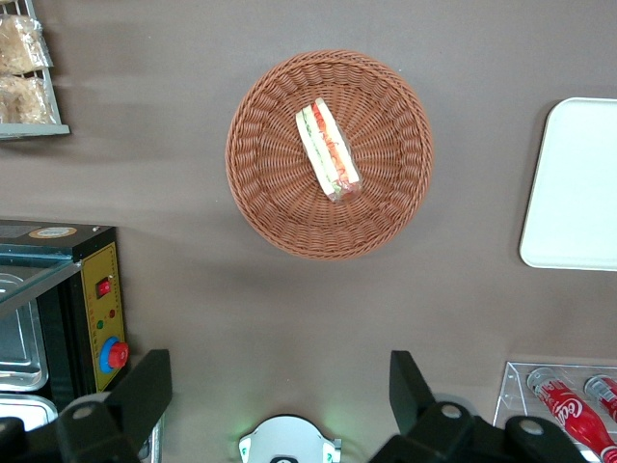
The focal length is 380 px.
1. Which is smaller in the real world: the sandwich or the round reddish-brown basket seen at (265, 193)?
the sandwich
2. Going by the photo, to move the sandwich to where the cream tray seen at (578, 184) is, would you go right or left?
right
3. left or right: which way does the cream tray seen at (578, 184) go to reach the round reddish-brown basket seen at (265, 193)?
left
